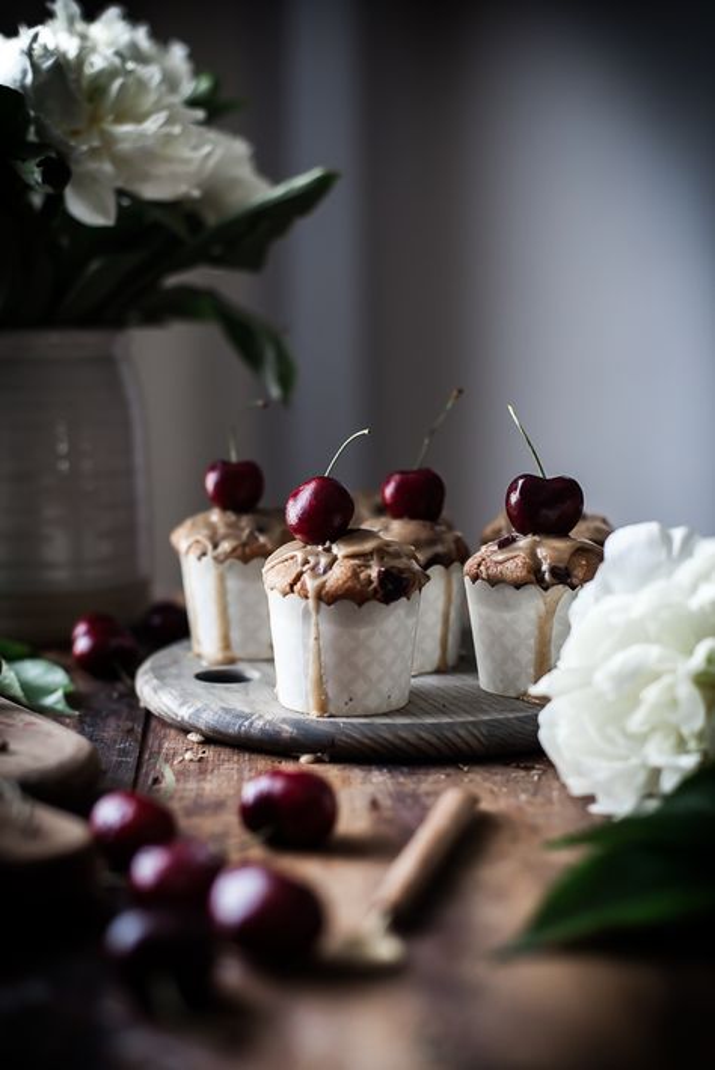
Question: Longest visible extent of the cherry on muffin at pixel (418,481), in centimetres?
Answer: Approximately 5.4 centimeters.

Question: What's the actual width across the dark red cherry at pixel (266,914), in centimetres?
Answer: Roughly 2.3 centimeters.

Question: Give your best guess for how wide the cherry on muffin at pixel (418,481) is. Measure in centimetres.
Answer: Something like 2.1 centimeters.

